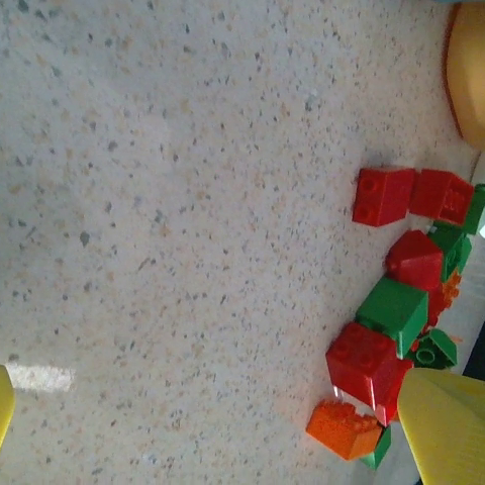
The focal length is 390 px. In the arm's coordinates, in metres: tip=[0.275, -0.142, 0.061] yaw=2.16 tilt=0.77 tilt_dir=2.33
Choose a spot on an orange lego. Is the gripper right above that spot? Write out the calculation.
Orange lego: at (348, 433)
Spot straight below the gripper: (97, 308)
Error right in the picture ≈ 0.147 m
Error up in the picture ≈ -0.139 m
Picture right, in the arm's axes = (cos(yaw), sin(yaw)) = (cos(2.16), sin(2.16)) = (-0.556, 0.831)
Picture up, in the arm's axes = (-sin(yaw), cos(yaw)) = (-0.831, -0.556)
Move = error right × picture right + error up × picture up = 0.147 × (-0.556, 0.831) + (-0.139) × (-0.831, -0.556) = (0.034, 0.199) m
Target = tip + move = (0.275, -0.142) + (0.034, 0.199) = (0.309, 0.057) m
Length of the move = √(0.034² + 0.199²) = 0.202 m
Lined up (within 0.02 m)? 0.202 ≥ 0.02, so no
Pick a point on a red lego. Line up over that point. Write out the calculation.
Red lego: at (384, 189)
Spot straight below the gripper: (97, 308)
Error right in the picture ≈ 0.163 m
Error up in the picture ≈ 0.016 m
Picture right, in the arm's axes = (cos(yaw), sin(yaw)) = (cos(2.16), sin(2.16)) = (-0.556, 0.831)
Picture up, in the arm's axes = (-sin(yaw), cos(yaw)) = (-0.831, -0.556)
Move = error right × picture right + error up × picture up = 0.163 × (-0.556, 0.831) + 0.016 × (-0.831, -0.556) = (-0.104, 0.127) m
Target = tip + move = (0.275, -0.142) + (-0.104, 0.127) = (0.171, -0.015) m
Length of the move = √((-0.104)² + 0.127²) = 0.164 m
Lined up before the move (within 0.02 m)? 0.164 ≥ 0.02, so no
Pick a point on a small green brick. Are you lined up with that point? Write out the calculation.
Small green brick: at (435, 353)
Spot straight below the gripper: (97, 308)
Error right in the picture ≈ 0.266 m
Error up in the picture ≈ -0.131 m
Picture right, in the arm's axes = (cos(yaw), sin(yaw)) = (cos(2.16), sin(2.16)) = (-0.556, 0.831)
Picture up, in the arm's axes = (-sin(yaw), cos(yaw)) = (-0.831, -0.556)
Move = error right × picture right + error up × picture up = 0.266 × (-0.556, 0.831) + (-0.131) × (-0.831, -0.556) = (-0.039, 0.294) m
Target = tip + move = (0.275, -0.142) + (-0.039, 0.294) = (0.236, 0.152) m
Length of the move = √((-0.039)² + 0.294²) = 0.297 m
Lined up (within 0.02 m)? 0.297 ≥ 0.02, so no
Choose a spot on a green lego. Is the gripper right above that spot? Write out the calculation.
Green lego: at (393, 310)
Spot straight below the gripper: (97, 308)
Error right in the picture ≈ 0.197 m
Error up in the picture ≈ -0.070 m
Picture right, in the arm's axes = (cos(yaw), sin(yaw)) = (cos(2.16), sin(2.16)) = (-0.556, 0.831)
Picture up, in the arm's axes = (-sin(yaw), cos(yaw)) = (-0.831, -0.556)
Move = error right × picture right + error up × picture up = 0.197 × (-0.556, 0.831) + (-0.070) × (-0.831, -0.556) = (-0.051, 0.203) m
Target = tip + move = (0.275, -0.142) + (-0.051, 0.203) = (0.224, 0.061) m
Length of the move = √((-0.051)² + 0.203²) = 0.209 m
Lined up (within 0.02 m)? 0.209 ≥ 0.02, so no
